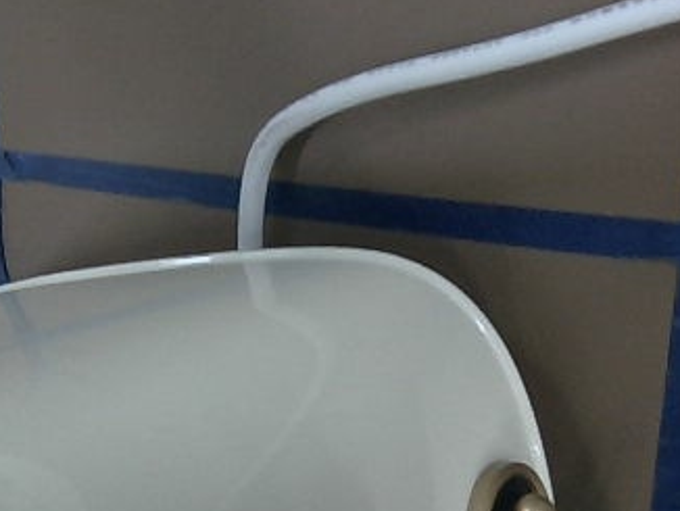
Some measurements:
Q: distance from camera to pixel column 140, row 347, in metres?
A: 0.178 metres
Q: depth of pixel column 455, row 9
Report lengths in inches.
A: 9.4 inches
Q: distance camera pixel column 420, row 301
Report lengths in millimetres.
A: 225 millimetres
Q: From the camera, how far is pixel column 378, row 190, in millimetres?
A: 261 millimetres
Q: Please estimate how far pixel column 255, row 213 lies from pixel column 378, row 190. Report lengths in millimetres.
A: 37 millimetres
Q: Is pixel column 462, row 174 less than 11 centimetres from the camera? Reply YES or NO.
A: NO
